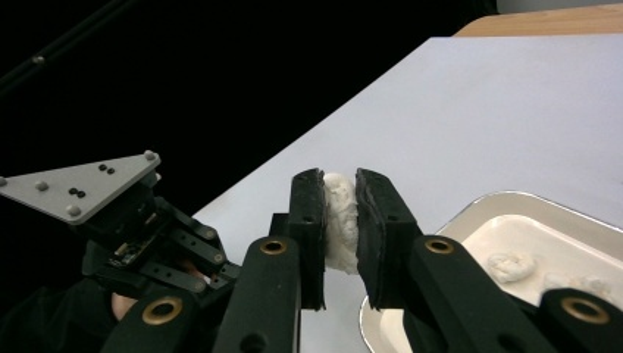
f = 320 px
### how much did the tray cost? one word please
unknown

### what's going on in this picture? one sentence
a black gripper is holding a soft-looking white item above a pale table, with a white tray of similar white items on the right and another black mechanical device on the left.

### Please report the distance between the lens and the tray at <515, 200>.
21.9 centimeters

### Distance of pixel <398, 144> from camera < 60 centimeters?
Yes

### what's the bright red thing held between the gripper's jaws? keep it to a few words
it's white, not red

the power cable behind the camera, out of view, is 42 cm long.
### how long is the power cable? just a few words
42 cm long

